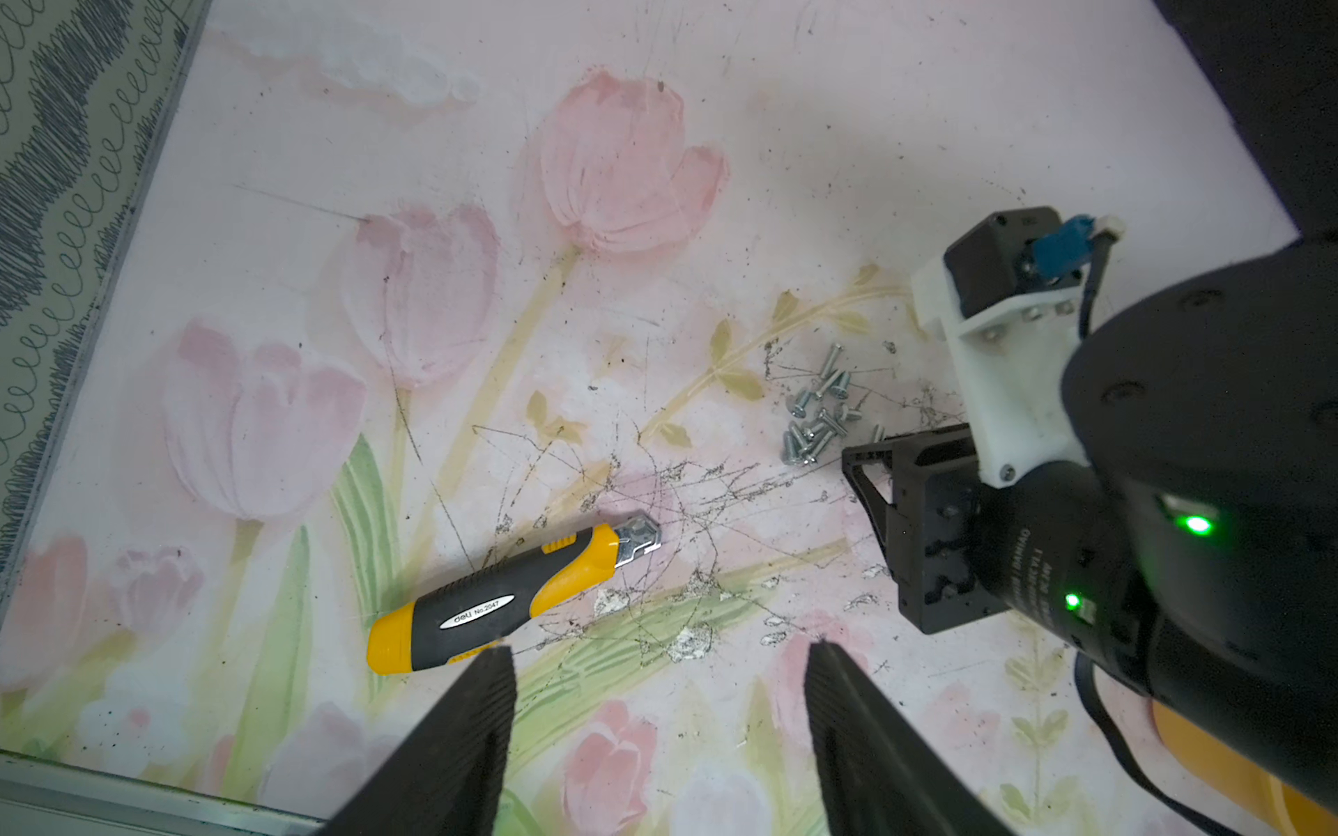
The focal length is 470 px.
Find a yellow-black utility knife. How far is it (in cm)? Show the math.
Location: (476, 611)
Edge pixels: (499, 563), (525, 622)
Span in pixels = sqrt((525 - 499)^2 + (622 - 563)^2) = 64 px
Physical span ≈ 3.2 cm
Depth = focal length * physical span / span in pixels = 470 * 3.2 / 64 = 23.5 cm
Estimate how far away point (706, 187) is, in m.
0.289
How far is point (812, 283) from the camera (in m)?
0.293
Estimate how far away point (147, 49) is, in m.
0.260
